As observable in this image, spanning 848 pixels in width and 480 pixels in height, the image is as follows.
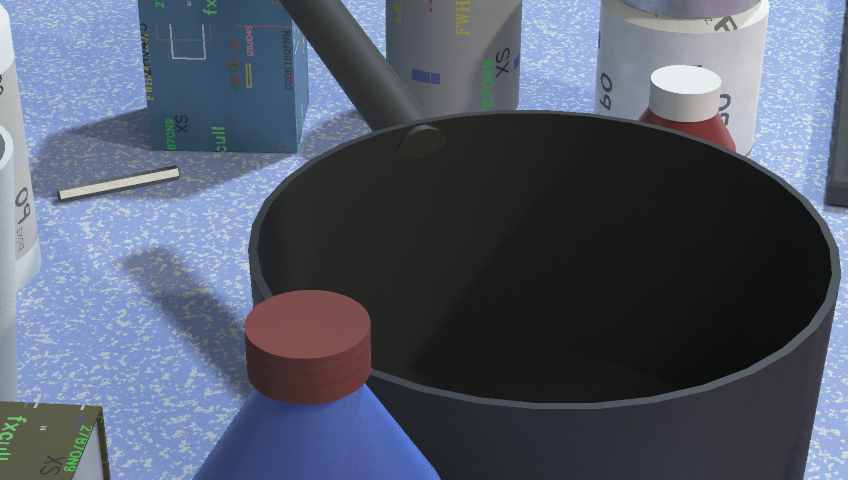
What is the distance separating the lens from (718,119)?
701 millimetres

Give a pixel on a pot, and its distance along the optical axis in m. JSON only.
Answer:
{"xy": [559, 283], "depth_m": 0.676}

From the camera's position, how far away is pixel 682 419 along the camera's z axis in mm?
481

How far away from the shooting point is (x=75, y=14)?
1026mm

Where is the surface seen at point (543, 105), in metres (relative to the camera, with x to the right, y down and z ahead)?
(0.067, -0.075, 0.913)

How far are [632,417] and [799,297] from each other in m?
0.14

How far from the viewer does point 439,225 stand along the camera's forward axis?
0.66m

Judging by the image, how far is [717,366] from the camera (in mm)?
650

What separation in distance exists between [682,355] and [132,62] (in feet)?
1.43

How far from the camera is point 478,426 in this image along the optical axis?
477mm

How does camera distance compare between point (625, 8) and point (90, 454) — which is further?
point (625, 8)

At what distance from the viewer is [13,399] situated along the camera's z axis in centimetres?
66.1

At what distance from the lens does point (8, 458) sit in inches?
22.79

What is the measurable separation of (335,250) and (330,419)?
0.24 metres

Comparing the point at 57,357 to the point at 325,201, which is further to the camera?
the point at 57,357

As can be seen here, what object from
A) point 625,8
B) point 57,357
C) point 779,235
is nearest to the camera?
point 779,235

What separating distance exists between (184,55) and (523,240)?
25.2 centimetres

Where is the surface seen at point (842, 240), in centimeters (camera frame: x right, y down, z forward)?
(20.1, 0.0, 78.4)
